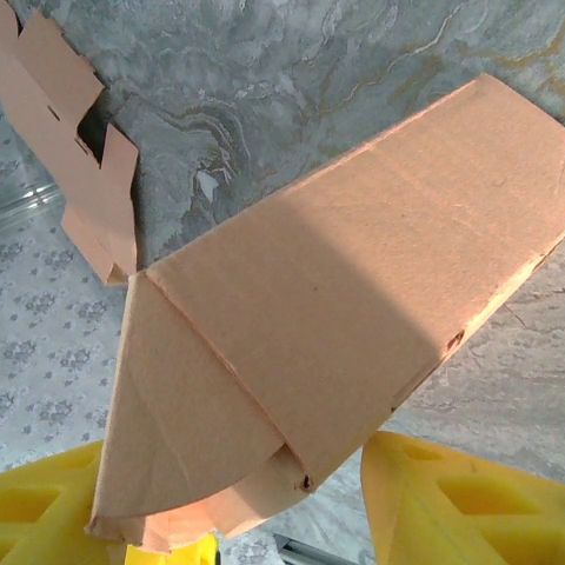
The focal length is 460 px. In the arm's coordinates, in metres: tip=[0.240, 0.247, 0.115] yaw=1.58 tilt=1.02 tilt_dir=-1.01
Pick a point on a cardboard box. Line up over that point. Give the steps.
Cardboard box: at (281, 334)
Going straight down, the gripper lands at: (529, 242)
Error right in the picture ≈ -0.007 m
Error up in the picture ≈ 0.028 m (measured parallel to the ground, though from here the point appears below the landing spot)
Picture right, in the arm's axes = (cos(yaw), sin(yaw)) = (cos(1.58), sin(1.58)) = (-0.009, 1.000)
Picture up, in the arm's axes = (-sin(yaw), cos(yaw)) = (-1.000, -0.009)
Move = error right × picture right + error up × picture up = -0.007 × (-0.009, 1.000) + 0.028 × (-1.000, -0.009) = (-0.028, -0.007) m
Goal = tip + move = (0.240, 0.247) + (-0.028, -0.007) = (0.212, 0.240) m
Distance to move = √((-0.028)² + (-0.007)²) = 0.029 m
Lined up already (within 0.02 m)? 0.029 ≥ 0.02, so no
